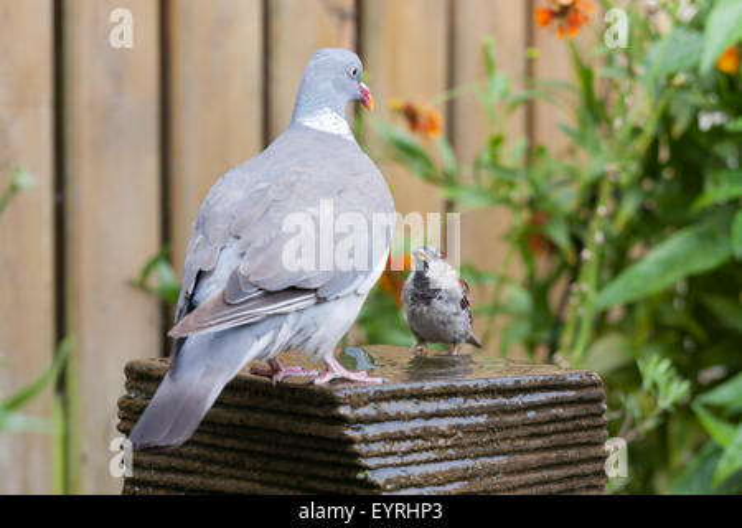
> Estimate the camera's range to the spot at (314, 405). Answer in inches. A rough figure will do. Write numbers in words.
forty-two inches
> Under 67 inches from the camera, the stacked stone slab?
yes
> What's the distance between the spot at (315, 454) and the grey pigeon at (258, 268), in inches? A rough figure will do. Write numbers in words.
six inches
